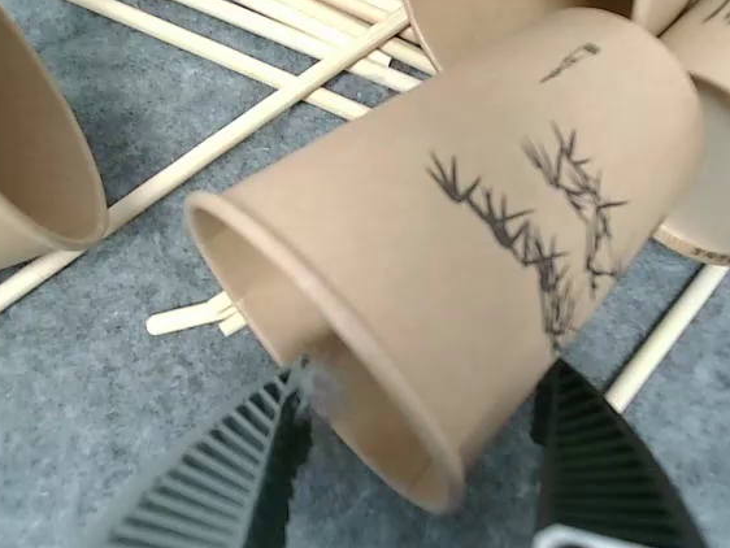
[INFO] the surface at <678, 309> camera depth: 0.169 meters.
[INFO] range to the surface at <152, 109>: 0.175 meters.
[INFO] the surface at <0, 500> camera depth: 0.144 meters.
